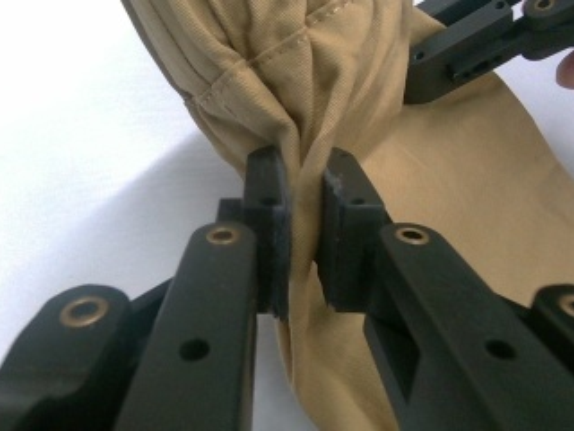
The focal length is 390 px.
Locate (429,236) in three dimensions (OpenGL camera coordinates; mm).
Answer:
(27, -4, -77)

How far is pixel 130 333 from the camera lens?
61mm

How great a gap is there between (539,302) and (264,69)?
7.1 centimetres

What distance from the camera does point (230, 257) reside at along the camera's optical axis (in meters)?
0.07

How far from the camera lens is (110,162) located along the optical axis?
158mm

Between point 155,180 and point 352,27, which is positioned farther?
point 155,180

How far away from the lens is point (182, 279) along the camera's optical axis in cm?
6.3

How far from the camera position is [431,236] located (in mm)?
77

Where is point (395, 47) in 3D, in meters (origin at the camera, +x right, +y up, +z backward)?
(0.031, 0.048, -0.111)

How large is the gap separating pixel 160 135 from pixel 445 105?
12.8 cm

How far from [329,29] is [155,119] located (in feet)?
0.35

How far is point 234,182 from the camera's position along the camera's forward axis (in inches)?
6.67

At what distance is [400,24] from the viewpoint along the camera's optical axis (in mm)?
112

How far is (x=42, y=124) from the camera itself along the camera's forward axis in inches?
6.19

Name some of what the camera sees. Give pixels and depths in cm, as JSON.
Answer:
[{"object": "tan cloth", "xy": [311, 61], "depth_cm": 9.1}]

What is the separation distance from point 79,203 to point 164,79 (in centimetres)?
7.5

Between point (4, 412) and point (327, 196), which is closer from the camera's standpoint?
point (4, 412)

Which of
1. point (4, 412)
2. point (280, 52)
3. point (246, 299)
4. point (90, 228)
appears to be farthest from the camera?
point (90, 228)
